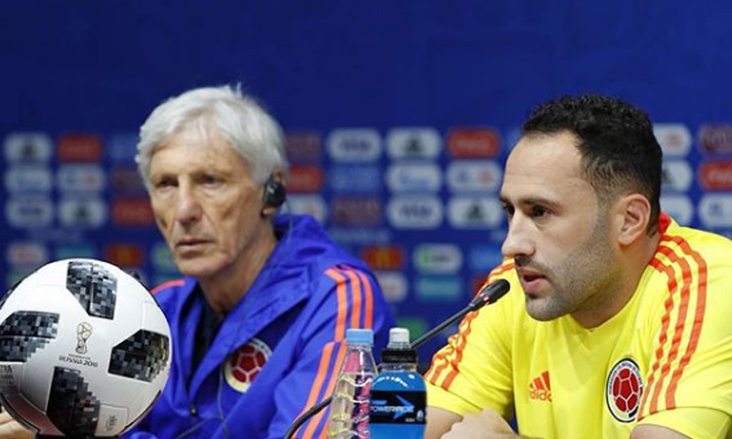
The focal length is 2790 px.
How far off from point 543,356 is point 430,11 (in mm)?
2507

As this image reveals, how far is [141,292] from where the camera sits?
12.6 ft

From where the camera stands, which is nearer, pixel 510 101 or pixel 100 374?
pixel 100 374

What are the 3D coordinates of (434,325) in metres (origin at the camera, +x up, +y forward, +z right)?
(-0.27, 7.13, 0.18)

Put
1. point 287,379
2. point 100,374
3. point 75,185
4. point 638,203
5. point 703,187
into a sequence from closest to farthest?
point 100,374, point 638,203, point 287,379, point 703,187, point 75,185

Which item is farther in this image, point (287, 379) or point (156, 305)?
point (287, 379)

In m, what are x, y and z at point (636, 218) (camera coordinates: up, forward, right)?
(0.00, 4.31, 0.42)

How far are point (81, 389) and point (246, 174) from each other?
2.18m

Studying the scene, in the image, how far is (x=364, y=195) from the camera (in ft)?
23.5

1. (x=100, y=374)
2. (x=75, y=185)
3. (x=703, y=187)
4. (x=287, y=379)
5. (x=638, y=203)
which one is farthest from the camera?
(x=75, y=185)

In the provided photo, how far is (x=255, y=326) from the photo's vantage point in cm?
548

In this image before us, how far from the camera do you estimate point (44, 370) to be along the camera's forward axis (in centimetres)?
355

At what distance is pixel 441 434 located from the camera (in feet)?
15.0

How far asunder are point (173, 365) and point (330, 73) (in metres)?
1.68

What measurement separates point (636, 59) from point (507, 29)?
375mm

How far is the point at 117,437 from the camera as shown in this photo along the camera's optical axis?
3.77m

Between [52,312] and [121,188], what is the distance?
406 centimetres

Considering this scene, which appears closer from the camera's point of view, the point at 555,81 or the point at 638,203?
the point at 638,203

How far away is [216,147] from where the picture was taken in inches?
223

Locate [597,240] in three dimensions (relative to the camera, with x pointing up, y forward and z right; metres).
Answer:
(-0.03, 4.29, 0.36)

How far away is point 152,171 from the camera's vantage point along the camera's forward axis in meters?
5.73

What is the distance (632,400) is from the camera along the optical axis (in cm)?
424

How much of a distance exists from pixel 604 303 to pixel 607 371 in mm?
107
